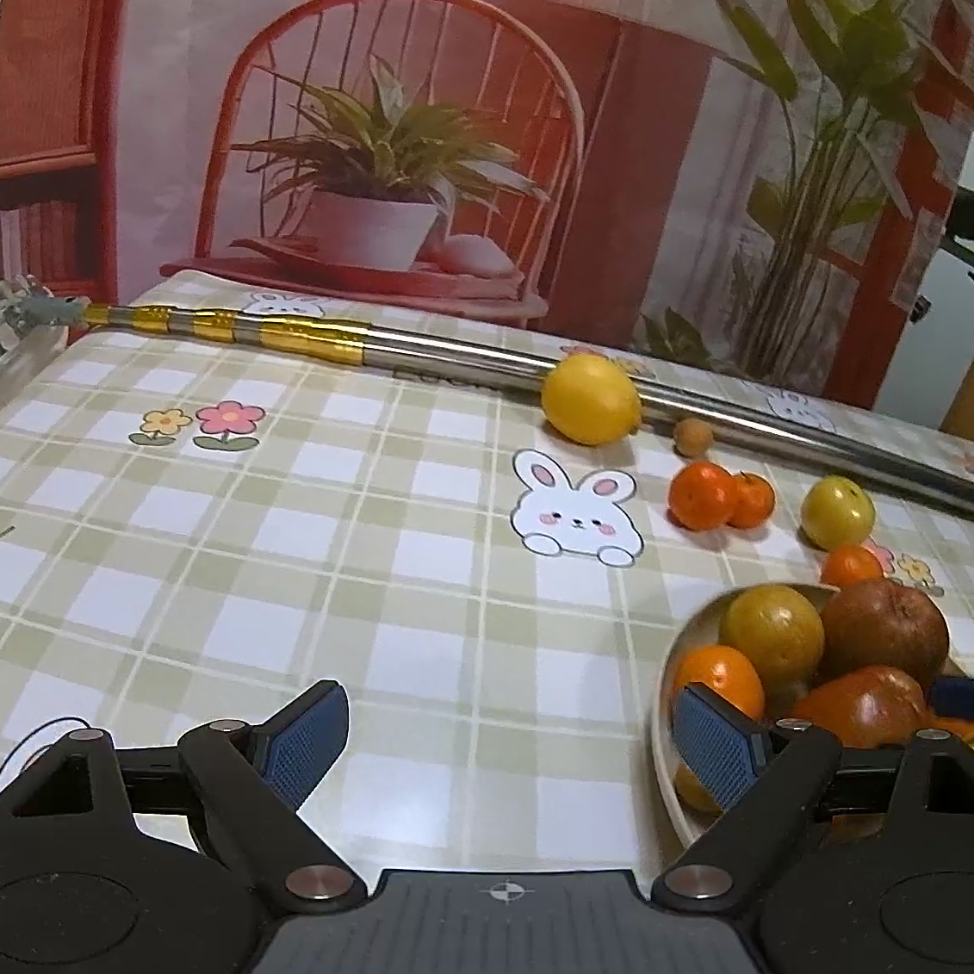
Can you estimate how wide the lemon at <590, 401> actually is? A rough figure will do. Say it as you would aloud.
Two inches
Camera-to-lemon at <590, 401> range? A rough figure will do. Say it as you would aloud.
Fifteen inches
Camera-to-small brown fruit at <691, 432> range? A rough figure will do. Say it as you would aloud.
Sixteen inches
